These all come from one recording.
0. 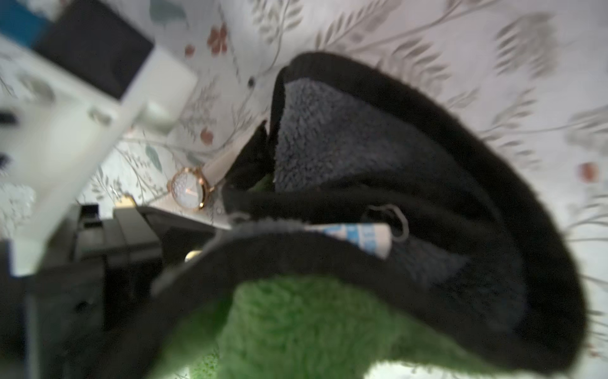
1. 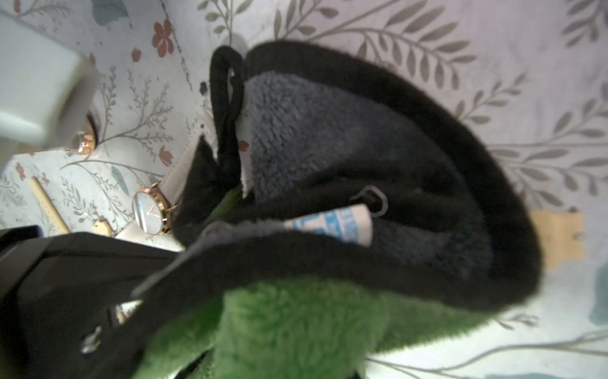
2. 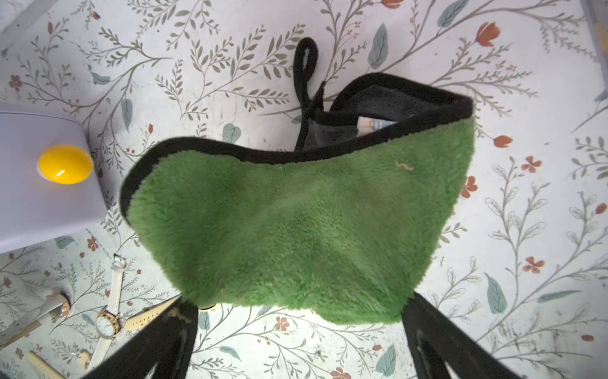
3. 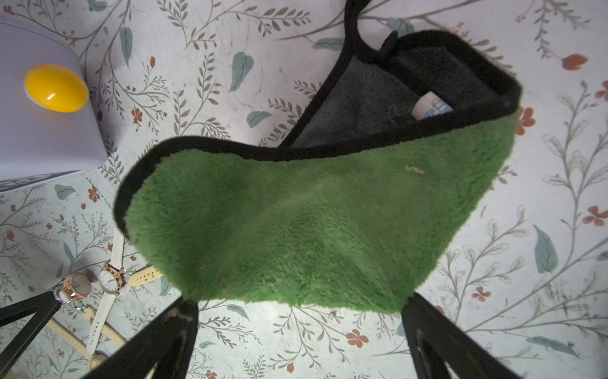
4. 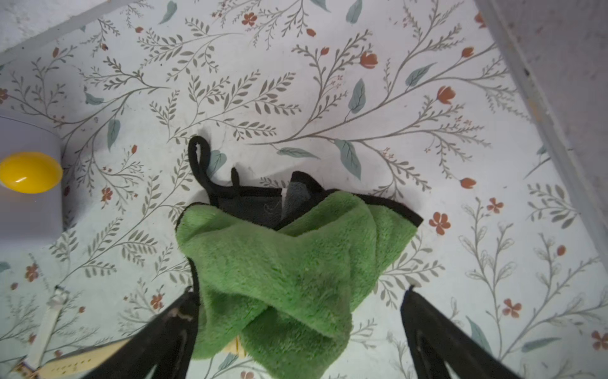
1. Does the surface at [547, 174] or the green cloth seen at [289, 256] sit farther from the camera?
Of the surface at [547, 174] and the green cloth seen at [289, 256], the camera is farther from the surface at [547, 174].
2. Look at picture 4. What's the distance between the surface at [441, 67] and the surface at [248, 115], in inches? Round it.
Measured in 3D, the distance from the surface at [441, 67] to the surface at [248, 115] is 7 inches.
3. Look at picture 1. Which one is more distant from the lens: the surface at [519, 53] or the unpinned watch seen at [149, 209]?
Between the unpinned watch seen at [149, 209] and the surface at [519, 53], the one that lies farther from the camera is the unpinned watch seen at [149, 209].
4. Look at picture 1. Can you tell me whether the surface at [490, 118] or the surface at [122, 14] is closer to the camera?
Of the surface at [490, 118] and the surface at [122, 14], nearest the camera position is the surface at [490, 118].
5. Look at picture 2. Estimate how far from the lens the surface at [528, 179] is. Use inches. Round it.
The surface at [528, 179] has a depth from the camera of 6 inches.
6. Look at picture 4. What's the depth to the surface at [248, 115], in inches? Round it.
The camera is separated from the surface at [248, 115] by 8 inches.
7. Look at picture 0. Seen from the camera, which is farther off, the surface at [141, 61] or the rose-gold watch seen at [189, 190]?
From the camera's viewpoint, the farther of the surface at [141, 61] and the rose-gold watch seen at [189, 190] is the rose-gold watch seen at [189, 190].
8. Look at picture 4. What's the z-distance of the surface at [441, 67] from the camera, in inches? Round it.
The depth at the surface at [441, 67] is 7 inches.
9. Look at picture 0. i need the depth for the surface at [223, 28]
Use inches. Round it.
Along the camera's viewing axis, the surface at [223, 28] is 5 inches out.
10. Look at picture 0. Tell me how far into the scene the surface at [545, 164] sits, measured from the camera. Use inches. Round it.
From the lens, the surface at [545, 164] is about 4 inches away.
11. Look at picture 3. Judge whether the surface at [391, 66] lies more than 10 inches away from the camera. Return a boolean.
False
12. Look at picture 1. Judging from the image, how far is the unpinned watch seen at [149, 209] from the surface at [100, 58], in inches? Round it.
The actual distance between the unpinned watch seen at [149, 209] and the surface at [100, 58] is close to 4 inches.
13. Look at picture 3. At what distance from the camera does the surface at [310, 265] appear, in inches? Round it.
Looking through the camera, the surface at [310, 265] is about 3 inches away.
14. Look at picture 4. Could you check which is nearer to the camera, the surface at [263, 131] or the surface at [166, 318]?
Measured from the camera, the closer of the surface at [263, 131] and the surface at [166, 318] is the surface at [166, 318].
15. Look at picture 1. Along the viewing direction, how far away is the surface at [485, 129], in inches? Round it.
The surface at [485, 129] is at a depth of 3 inches.
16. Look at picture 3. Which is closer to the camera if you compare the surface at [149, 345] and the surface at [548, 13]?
Checking the surface at [149, 345] against the surface at [548, 13], the one with less depth is the surface at [149, 345].
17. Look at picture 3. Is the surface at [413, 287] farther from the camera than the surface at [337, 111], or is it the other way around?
Checking the surface at [413, 287] against the surface at [337, 111], the farther from the camera turns out to be the surface at [337, 111].
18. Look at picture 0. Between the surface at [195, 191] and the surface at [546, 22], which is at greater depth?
Checking the surface at [195, 191] against the surface at [546, 22], the farther from the camera turns out to be the surface at [195, 191].
